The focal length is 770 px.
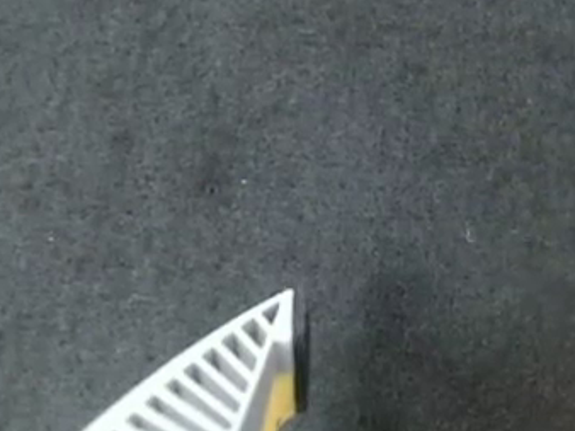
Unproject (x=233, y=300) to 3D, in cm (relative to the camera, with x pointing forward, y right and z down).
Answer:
(15.4, -1.1, 1.7)

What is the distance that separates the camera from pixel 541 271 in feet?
0.494

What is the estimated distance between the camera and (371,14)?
0.544 feet

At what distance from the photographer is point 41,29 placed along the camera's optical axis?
0.171 metres

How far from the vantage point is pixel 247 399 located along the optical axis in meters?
0.103

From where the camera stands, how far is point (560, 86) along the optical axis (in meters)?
0.159

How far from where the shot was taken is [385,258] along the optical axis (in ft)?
0.505

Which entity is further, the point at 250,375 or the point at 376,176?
the point at 376,176

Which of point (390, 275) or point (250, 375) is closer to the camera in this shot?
point (250, 375)

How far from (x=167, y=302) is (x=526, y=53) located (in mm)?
91

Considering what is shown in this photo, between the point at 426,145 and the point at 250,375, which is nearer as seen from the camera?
the point at 250,375

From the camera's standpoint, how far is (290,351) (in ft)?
0.378

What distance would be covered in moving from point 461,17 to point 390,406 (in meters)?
0.083

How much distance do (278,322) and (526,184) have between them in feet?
0.216

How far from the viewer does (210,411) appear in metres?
0.102

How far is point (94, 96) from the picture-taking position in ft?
0.546

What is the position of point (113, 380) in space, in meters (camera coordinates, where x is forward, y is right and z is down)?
(0.153, -0.033, 0.032)

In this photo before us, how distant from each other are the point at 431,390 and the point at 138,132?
79mm

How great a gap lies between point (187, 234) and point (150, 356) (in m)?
0.025

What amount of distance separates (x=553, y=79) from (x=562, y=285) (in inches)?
1.71

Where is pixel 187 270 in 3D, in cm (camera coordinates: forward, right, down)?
(15.7, -2.0, 1.1)
